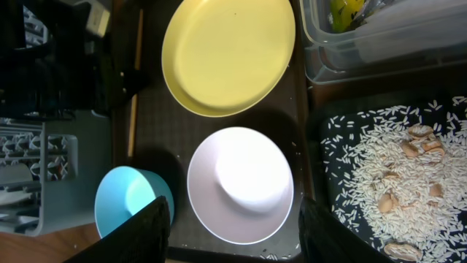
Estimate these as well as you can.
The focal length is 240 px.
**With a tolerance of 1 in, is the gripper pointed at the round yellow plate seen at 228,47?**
No.

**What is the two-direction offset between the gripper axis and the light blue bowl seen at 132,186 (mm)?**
Left: 152 mm / down: 155 mm.

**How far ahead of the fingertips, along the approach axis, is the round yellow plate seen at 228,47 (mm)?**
256 mm.

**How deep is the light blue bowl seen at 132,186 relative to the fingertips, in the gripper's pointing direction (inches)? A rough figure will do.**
9 in.

